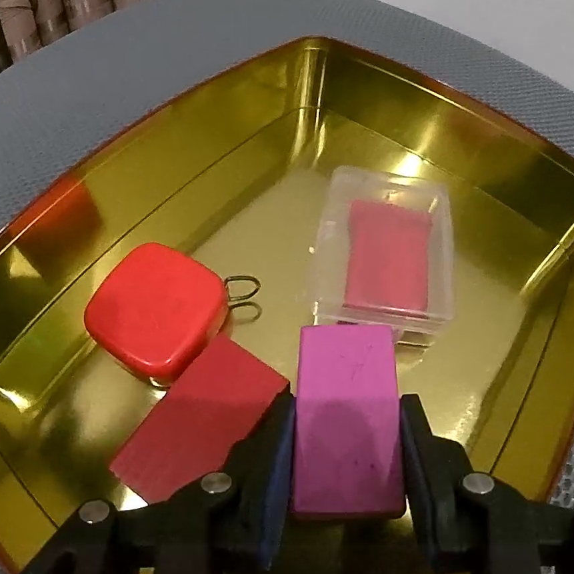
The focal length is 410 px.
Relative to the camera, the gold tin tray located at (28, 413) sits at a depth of 148 mm.
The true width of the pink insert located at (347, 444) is 28 mm.
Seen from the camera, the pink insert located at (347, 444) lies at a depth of 101 mm.
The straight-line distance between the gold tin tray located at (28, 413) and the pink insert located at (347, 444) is 166 mm.
